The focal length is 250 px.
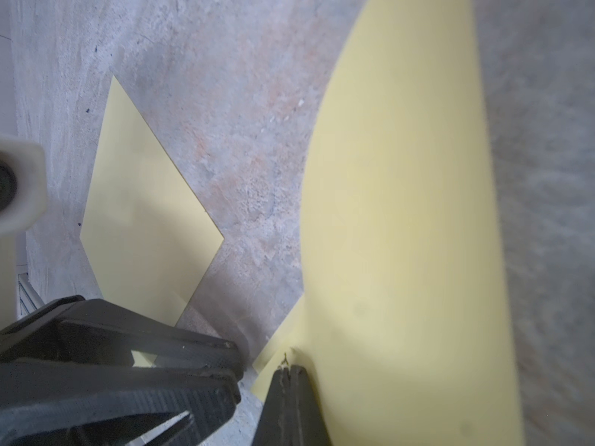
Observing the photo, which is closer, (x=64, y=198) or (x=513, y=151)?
(x=513, y=151)

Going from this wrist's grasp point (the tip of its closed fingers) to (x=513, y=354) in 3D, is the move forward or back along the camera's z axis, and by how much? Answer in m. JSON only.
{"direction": "back", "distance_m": 0.032}

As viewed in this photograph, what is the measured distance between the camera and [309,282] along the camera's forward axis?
9.0 cm

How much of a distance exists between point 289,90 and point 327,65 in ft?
0.05

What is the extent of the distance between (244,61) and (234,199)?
2.08 inches

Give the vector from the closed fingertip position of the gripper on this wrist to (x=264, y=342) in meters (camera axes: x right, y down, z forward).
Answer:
(-0.012, -0.007, 0.013)

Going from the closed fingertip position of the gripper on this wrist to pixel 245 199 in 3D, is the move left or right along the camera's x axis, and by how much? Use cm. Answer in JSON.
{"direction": "left", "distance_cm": 1.9}

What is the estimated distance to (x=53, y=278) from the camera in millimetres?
294

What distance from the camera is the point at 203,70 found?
11.9 centimetres

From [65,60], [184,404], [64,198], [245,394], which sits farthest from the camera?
[64,198]

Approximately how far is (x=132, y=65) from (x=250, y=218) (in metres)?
0.13

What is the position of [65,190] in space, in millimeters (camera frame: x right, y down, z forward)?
(-236, -31, 247)

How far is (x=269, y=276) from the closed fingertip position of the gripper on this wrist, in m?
0.04

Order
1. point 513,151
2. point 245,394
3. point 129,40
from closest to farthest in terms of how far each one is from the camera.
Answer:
point 513,151 < point 245,394 < point 129,40

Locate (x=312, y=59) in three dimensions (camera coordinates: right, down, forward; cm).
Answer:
(0.5, -5.1, 8.8)

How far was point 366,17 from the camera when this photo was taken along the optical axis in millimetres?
76

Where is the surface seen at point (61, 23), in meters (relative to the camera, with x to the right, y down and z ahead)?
(-0.208, -0.164, 0.222)

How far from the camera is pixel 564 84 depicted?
0.06 metres

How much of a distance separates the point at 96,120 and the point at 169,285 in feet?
0.47

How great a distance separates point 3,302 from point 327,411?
137mm

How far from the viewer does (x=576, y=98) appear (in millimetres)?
55

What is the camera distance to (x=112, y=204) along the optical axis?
7.24 inches

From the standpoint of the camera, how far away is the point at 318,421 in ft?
0.21

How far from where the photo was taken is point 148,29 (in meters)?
0.14

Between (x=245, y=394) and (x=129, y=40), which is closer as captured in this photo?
(x=245, y=394)

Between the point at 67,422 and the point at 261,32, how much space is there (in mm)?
143

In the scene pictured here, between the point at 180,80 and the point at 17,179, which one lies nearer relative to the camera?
the point at 17,179
